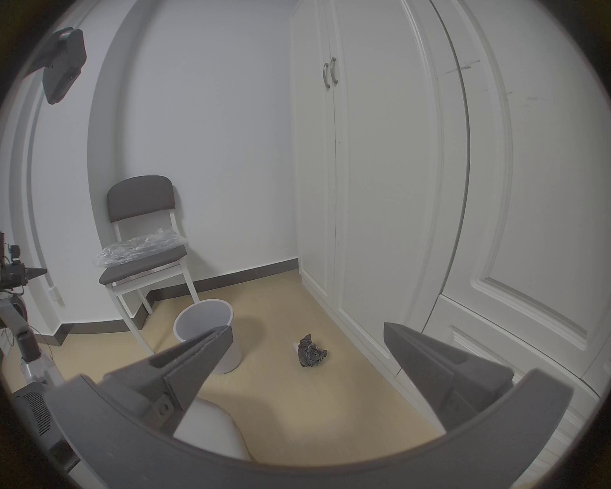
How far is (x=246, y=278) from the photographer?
3.763 ft

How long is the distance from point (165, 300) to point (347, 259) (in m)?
1.211

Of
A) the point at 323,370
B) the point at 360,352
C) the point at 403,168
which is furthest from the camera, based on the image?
the point at 360,352

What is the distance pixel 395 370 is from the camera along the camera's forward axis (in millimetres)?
425

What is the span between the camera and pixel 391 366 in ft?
1.431

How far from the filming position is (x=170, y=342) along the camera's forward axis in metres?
0.605

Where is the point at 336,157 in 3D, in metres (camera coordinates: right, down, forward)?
(0.105, -0.293, 0.509)

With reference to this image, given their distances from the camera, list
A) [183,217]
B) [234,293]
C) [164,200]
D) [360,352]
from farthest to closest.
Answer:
[234,293] → [183,217] → [164,200] → [360,352]

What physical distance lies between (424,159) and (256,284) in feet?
3.705

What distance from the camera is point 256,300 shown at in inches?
37.99

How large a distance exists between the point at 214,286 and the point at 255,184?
74.6 centimetres

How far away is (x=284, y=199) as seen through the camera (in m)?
1.094

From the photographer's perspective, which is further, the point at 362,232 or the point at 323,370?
the point at 323,370

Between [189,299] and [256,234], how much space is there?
25.35 inches

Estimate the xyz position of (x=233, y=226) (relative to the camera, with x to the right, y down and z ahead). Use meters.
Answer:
(-0.461, -0.118, 1.001)

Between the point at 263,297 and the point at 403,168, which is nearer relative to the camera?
the point at 403,168

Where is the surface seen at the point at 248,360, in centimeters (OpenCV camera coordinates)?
(-23.9, 48.5, 58.6)

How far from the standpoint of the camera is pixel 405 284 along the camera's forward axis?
36.7cm

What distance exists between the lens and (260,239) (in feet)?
3.647

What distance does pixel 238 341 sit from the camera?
2.219 ft

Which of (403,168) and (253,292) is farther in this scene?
(253,292)

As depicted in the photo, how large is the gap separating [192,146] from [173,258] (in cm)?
65.6

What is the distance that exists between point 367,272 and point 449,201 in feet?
1.021
